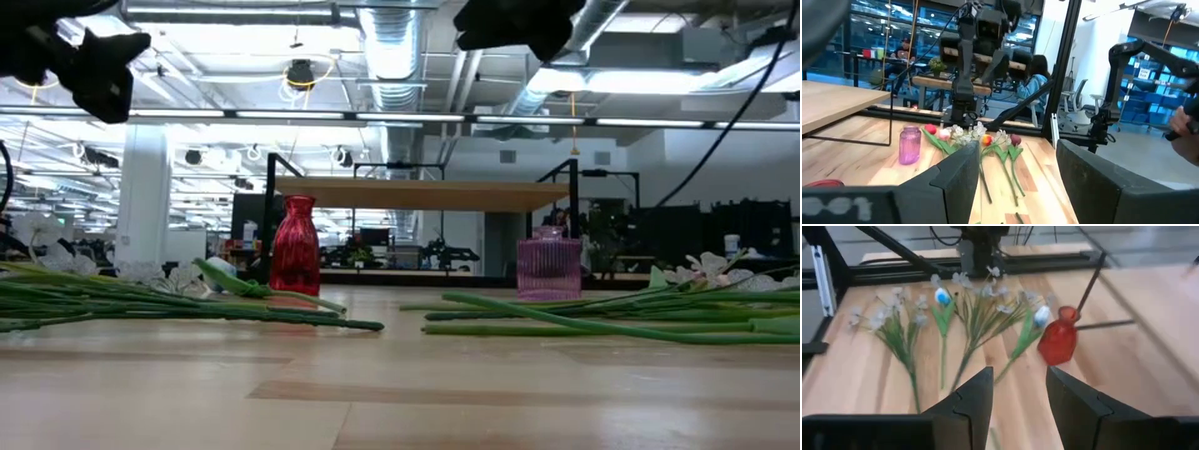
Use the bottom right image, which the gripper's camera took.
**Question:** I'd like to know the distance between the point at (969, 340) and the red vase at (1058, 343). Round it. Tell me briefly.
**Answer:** Estimated: 18 cm.

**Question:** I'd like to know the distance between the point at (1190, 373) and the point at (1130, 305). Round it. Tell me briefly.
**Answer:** Estimated: 11 cm.

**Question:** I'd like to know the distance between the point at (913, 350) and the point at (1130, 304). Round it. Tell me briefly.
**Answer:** Estimated: 38 cm.

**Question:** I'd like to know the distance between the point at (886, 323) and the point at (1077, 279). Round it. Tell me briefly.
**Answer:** Estimated: 51 cm.

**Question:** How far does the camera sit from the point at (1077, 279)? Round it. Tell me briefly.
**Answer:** That's 58 cm.

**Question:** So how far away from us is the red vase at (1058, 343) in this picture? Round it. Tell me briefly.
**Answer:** Looks like 35 cm.

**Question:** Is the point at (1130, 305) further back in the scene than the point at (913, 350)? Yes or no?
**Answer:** No

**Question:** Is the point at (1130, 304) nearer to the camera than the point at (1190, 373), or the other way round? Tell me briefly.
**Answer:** That would be the point at (1190, 373).

